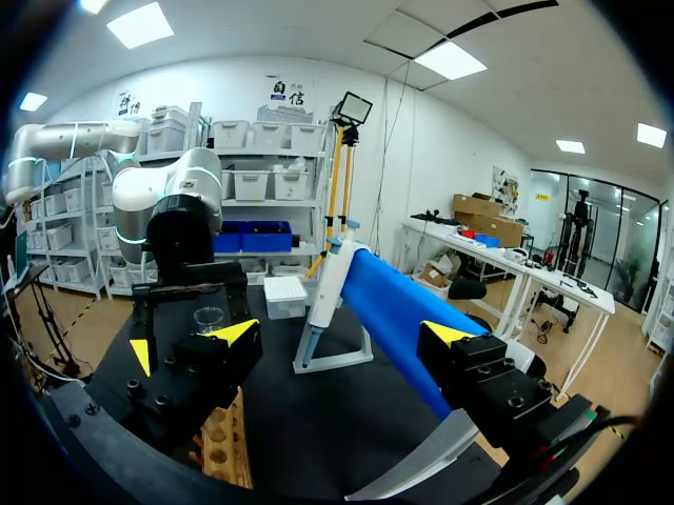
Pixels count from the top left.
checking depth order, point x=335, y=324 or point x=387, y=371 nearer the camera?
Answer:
Point x=387, y=371
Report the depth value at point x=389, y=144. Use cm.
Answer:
247.9cm
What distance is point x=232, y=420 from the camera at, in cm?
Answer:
19.0cm
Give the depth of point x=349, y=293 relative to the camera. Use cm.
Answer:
26.8cm
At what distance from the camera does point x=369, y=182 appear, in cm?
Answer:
250.0cm
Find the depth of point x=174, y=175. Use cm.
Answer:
25.9cm
